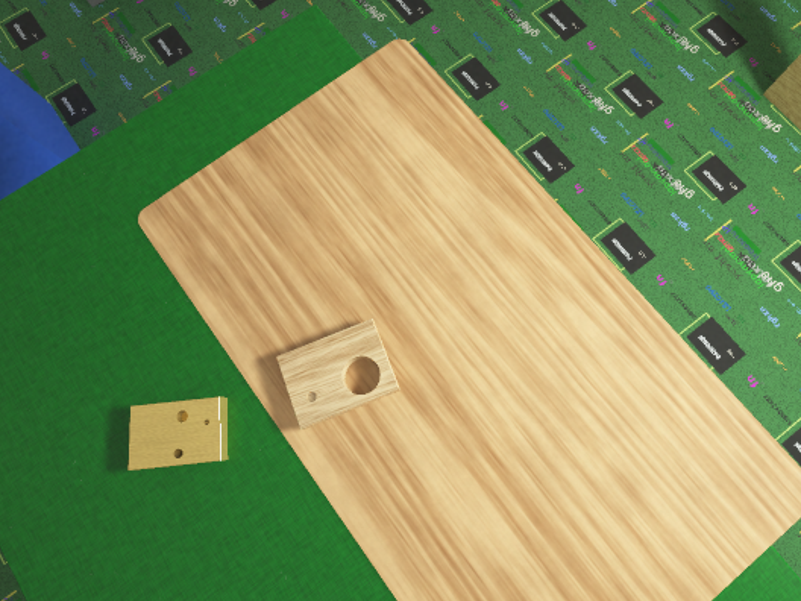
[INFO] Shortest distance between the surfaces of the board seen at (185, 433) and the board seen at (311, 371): 6.4 cm
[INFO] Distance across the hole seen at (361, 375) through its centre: 3.8 cm
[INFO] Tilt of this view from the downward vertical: 16 deg
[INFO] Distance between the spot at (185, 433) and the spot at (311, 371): 13.4 cm
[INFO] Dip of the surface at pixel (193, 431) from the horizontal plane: 0 deg
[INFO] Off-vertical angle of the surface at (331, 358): 90 deg
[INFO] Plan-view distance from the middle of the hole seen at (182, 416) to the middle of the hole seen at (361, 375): 17.9 cm
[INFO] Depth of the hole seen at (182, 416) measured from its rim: 0.9 cm
